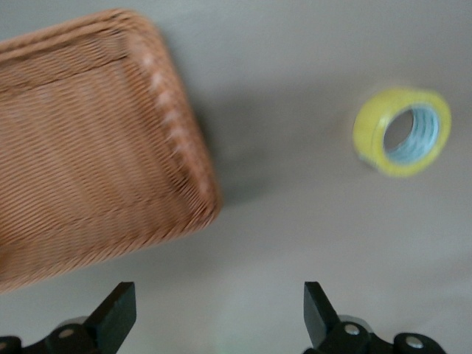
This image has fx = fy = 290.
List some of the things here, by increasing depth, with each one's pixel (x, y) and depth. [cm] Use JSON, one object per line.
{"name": "brown wicker basket", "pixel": [104, 155], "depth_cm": 35.4}
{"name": "yellow tape roll", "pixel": [430, 133], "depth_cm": 37.9}

